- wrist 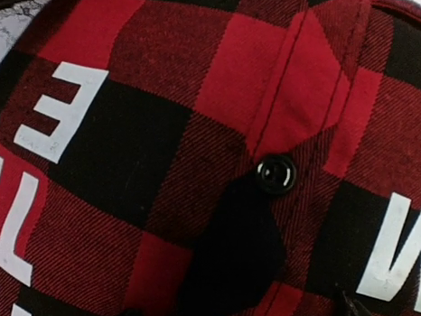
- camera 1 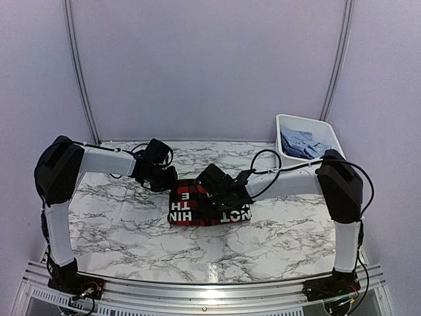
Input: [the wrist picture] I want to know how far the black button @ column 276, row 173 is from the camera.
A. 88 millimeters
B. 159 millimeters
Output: A.
